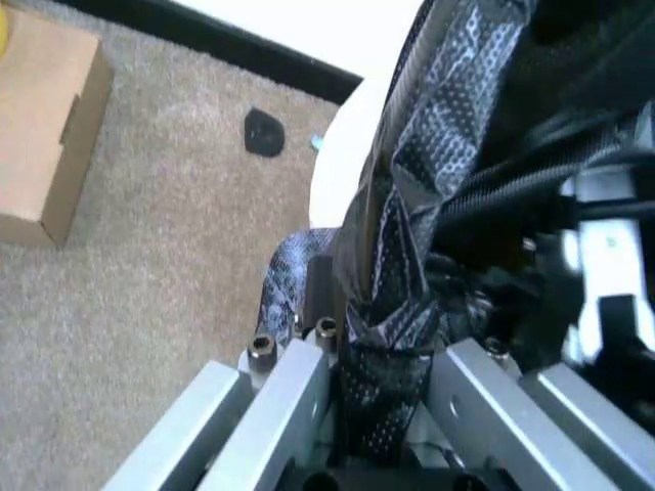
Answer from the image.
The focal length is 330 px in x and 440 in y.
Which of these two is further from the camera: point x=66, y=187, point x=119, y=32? Point x=119, y=32.
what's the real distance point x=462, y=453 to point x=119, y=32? 56.3 centimetres.
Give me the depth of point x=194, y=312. 38.7 centimetres.
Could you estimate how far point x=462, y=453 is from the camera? 8.1 centimetres.
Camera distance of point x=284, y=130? 50.7 centimetres.
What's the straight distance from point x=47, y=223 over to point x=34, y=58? 14.2 centimetres.
